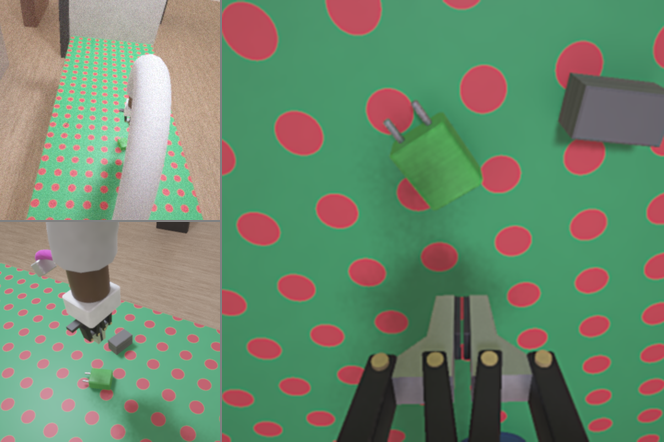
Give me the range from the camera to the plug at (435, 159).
Close to 21.8 centimeters.
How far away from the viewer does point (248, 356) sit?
Roughly 34.4 centimeters.
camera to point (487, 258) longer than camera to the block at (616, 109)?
yes
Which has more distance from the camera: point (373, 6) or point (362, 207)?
Point (362, 207) is more distant.
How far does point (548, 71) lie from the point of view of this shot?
21.4 centimeters.
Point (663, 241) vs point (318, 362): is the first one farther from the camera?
no
